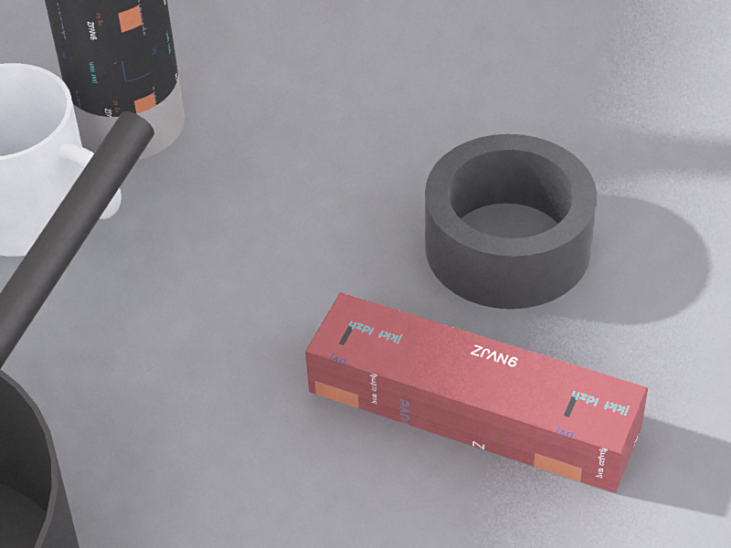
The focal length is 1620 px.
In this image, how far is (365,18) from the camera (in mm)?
1176

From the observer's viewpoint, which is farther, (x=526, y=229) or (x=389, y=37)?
(x=389, y=37)

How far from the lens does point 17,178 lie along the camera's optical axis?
980 millimetres

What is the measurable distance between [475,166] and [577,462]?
0.22m

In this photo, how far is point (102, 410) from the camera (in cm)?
94.4

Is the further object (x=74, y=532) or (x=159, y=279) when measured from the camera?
(x=159, y=279)

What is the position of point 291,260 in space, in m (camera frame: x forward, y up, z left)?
(1.019, 0.008, 0.046)

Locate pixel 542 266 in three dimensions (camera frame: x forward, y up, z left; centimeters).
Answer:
(96.1, 0.5, -10.5)

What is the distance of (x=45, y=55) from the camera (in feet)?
3.80

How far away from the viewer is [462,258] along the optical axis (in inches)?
38.08

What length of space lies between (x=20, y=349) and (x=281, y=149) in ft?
0.75

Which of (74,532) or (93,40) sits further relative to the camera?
(93,40)

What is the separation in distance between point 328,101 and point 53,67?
20.1 centimetres

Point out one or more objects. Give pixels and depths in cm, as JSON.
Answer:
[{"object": "mug", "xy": [41, 164], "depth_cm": 98.2}]

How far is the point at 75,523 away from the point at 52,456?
12.1 cm

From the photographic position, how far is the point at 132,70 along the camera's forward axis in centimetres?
102.9

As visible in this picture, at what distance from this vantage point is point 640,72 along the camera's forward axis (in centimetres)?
112.8

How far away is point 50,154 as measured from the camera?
3.226 feet
